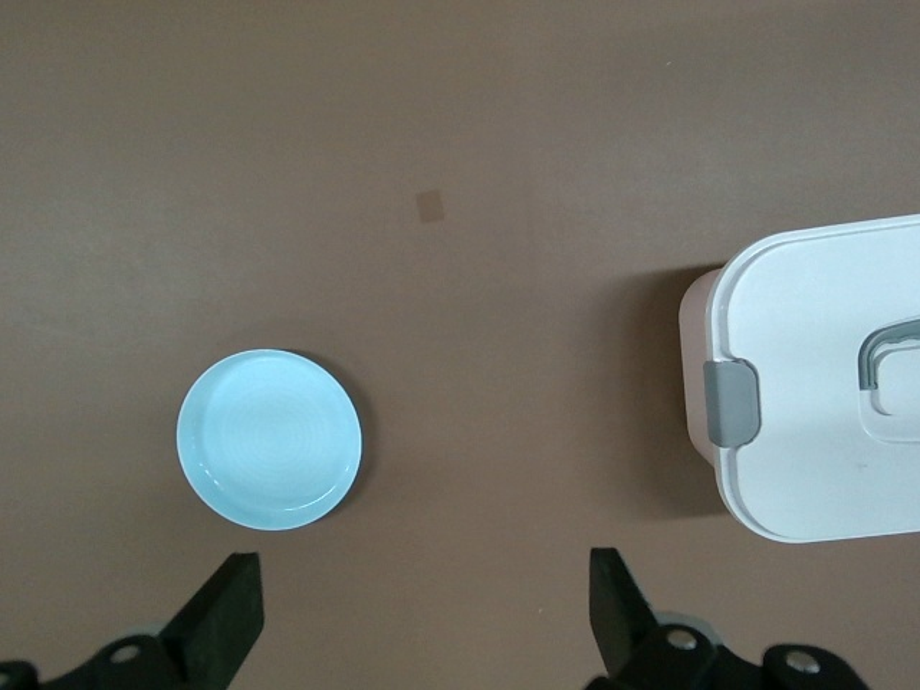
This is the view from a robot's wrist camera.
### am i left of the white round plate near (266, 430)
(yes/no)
No.

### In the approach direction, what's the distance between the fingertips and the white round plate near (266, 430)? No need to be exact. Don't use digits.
Three hundred ninety-nine millimetres.

